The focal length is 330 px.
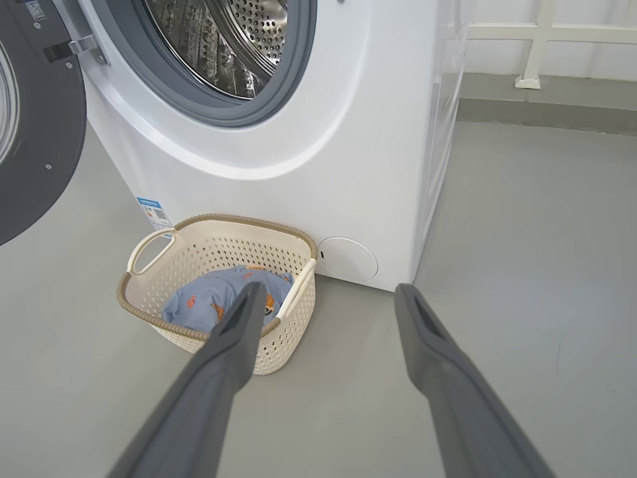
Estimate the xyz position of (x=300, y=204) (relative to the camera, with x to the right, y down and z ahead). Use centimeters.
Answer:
(-2.7, -5.2, 49.1)

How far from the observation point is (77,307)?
0.64 m

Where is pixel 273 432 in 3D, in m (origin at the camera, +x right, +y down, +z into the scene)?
(-0.059, 0.252, 0.428)

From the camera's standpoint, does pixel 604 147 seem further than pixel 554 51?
No

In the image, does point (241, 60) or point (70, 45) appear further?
point (241, 60)

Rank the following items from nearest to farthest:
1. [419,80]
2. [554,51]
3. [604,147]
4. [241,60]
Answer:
[419,80] → [241,60] → [604,147] → [554,51]

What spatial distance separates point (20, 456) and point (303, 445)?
399mm

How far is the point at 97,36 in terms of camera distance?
1.475 feet

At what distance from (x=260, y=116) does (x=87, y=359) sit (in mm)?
490

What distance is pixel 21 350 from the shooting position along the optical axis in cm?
57.4

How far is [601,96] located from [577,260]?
24.91 inches

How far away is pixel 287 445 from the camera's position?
415mm

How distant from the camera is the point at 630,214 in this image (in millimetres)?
634

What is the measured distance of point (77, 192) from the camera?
38.78 inches

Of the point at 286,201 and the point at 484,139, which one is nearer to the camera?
the point at 286,201

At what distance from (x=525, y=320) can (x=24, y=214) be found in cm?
75.0

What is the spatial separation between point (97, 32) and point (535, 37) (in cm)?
103.3

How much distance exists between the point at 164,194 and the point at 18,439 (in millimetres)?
433

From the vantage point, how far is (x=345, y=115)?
0.37 m

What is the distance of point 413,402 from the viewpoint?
0.43 metres

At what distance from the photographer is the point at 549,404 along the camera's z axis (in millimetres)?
409

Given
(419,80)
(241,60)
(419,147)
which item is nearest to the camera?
(419,80)

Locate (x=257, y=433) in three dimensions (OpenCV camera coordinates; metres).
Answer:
(-0.080, 0.254, 0.430)
